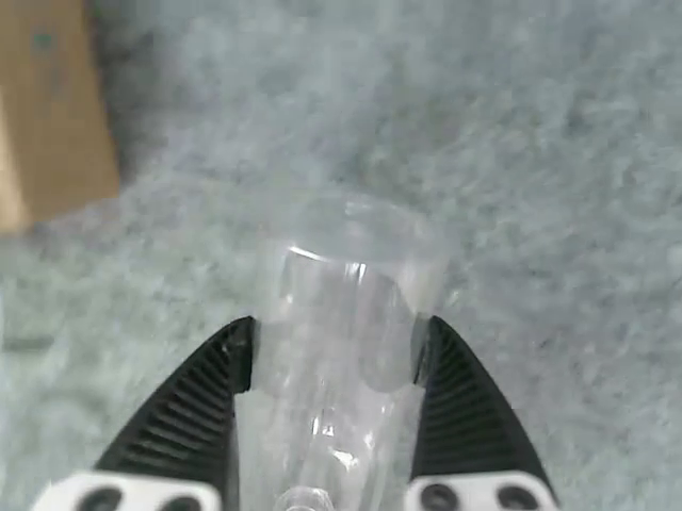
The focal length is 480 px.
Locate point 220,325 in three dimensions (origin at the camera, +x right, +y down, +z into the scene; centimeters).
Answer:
(-5.2, 2.7, 19.0)

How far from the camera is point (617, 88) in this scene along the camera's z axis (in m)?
0.16

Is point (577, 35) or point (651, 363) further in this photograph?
point (651, 363)

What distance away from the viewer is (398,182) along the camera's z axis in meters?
0.17

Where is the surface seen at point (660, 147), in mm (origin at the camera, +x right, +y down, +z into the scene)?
(106, -38, 166)

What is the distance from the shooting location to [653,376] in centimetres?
19.2

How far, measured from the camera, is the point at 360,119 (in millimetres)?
165

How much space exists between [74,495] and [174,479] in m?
0.01

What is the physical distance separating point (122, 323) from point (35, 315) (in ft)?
0.11

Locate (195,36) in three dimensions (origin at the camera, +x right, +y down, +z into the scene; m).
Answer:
(-0.051, -0.073, 0.160)

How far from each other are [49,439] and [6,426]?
1.9cm

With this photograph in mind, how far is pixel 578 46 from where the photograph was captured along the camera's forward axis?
6.15 inches

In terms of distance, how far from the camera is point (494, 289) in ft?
0.60

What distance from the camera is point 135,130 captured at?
0.17 meters

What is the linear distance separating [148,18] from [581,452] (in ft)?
0.77

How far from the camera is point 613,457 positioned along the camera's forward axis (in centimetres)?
20.3

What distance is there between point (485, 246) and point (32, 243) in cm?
17.0

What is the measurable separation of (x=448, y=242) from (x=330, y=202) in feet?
0.15

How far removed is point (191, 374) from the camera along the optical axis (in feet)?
0.34
